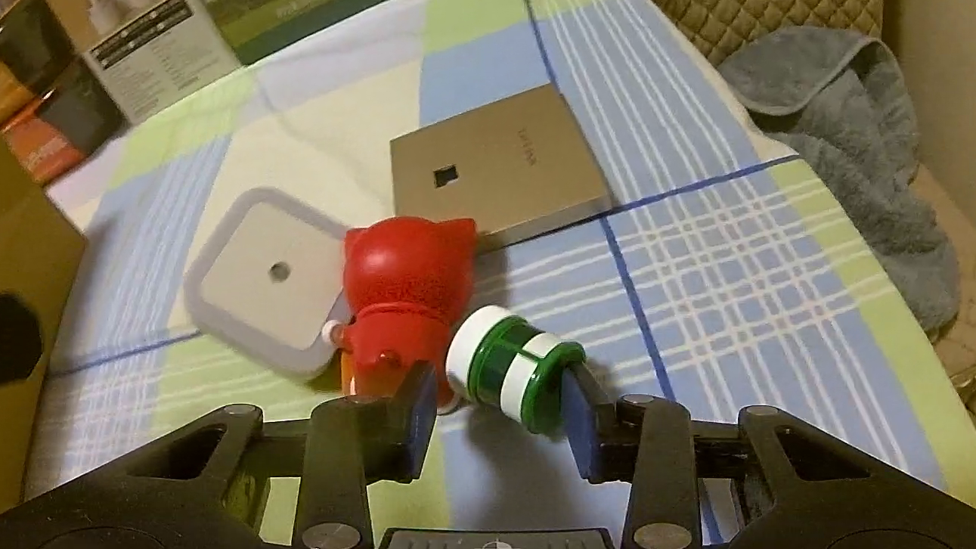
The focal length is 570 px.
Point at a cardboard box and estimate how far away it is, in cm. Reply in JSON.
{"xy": [512, 164], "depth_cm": 24.7}
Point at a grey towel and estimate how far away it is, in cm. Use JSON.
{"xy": [827, 92], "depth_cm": 52.1}
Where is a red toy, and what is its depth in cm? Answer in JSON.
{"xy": [407, 274], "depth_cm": 18.7}
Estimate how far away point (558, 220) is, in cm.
22.6
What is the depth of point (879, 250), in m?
0.467
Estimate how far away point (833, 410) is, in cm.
14.6
